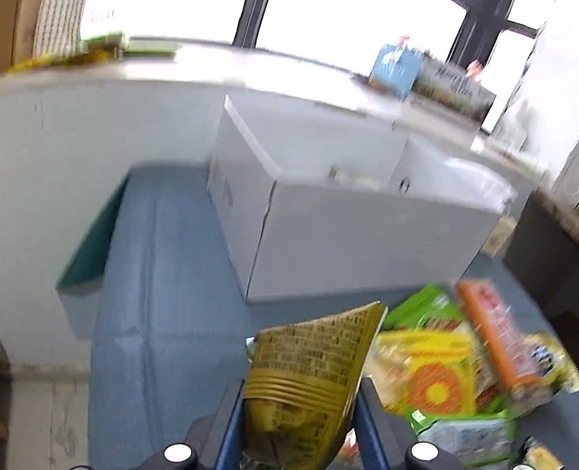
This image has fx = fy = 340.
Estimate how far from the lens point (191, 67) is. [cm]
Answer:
48.0 centimetres
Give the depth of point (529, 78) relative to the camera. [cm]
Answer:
75.7 centimetres
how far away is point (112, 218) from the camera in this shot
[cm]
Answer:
47.5 centimetres
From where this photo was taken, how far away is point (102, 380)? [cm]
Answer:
19.6 centimetres
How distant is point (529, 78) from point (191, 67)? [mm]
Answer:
920 millimetres
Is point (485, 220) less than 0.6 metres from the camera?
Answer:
yes
